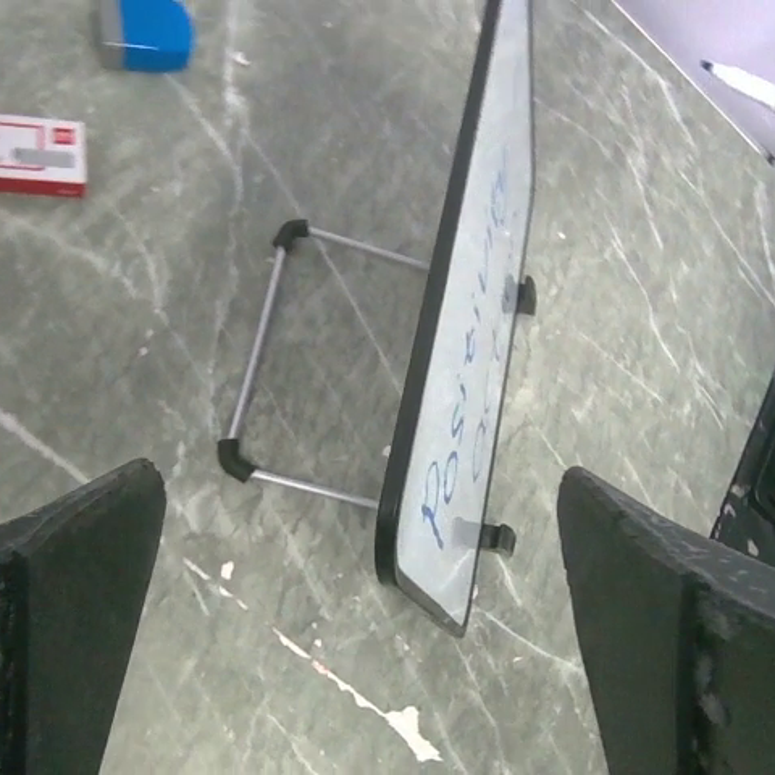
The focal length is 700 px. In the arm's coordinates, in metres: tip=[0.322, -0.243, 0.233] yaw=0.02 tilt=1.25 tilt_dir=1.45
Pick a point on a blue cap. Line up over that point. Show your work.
Blue cap: pixel (144, 31)
Spot straight below the gripper: (197, 564)
Offset right in the picture ≈ -0.064 m
Offset up in the picture ≈ 0.290 m
Picture right, in the arm's axes = (cos(yaw), sin(yaw)) = (cos(0.02), sin(0.02)) = (1.000, 0.020)
Picture up, in the arm's axes = (-sin(yaw), cos(yaw)) = (-0.020, 1.000)
Move = offset right * picture right + offset up * picture up = -0.064 * (1.000, 0.020) + 0.290 * (-0.020, 1.000) = (-0.070, 0.289) m
Goal = tip + move = (0.322, -0.243) + (-0.070, 0.289) = (0.252, 0.046) m
Distance to move = sqrt((-0.070)^2 + 0.289^2) = 0.297 m
Lined up before moving (within 0.02 m)? 0.297 >= 0.02, so no
